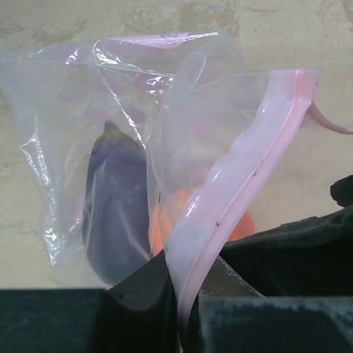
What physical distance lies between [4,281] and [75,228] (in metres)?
0.10

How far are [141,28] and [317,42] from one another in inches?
8.25

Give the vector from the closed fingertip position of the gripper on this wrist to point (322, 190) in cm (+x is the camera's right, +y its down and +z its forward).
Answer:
(14.6, -1.1, 17.0)

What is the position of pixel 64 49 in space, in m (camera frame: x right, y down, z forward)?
(-0.134, -0.155, 0.400)

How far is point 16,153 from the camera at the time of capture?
38.7 centimetres

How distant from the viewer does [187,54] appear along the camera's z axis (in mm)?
369

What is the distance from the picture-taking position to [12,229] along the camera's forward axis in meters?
0.37

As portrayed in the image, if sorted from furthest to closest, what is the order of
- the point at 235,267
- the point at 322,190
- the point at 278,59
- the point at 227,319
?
the point at 278,59
the point at 322,190
the point at 235,267
the point at 227,319

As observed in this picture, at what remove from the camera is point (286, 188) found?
325 millimetres

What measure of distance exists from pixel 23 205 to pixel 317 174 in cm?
32.8

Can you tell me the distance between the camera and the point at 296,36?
35.2 centimetres

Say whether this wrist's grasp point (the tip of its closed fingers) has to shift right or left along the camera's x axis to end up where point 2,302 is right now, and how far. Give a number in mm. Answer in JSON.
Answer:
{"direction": "left", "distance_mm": 25}

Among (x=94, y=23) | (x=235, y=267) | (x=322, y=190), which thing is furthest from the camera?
(x=94, y=23)

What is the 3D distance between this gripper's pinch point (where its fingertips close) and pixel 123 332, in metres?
0.11

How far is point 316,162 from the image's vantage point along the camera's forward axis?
0.32m

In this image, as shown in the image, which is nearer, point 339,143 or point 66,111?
point 339,143

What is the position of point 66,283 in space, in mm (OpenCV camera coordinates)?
(-117, 114, 349)

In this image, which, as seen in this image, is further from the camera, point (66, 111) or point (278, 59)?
point (66, 111)

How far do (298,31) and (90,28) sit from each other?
25.0 centimetres

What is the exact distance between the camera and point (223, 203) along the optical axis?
0.10 m

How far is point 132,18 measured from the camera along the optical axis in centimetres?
39.3

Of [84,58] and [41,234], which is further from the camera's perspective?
[84,58]

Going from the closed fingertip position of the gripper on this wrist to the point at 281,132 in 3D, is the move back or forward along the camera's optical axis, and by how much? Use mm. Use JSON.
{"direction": "back", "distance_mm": 52}

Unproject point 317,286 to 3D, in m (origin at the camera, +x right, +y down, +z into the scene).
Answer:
(0.039, 0.031, 0.083)

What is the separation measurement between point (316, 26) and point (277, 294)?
0.35 m

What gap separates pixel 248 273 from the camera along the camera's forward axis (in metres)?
0.11

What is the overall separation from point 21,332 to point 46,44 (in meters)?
0.44
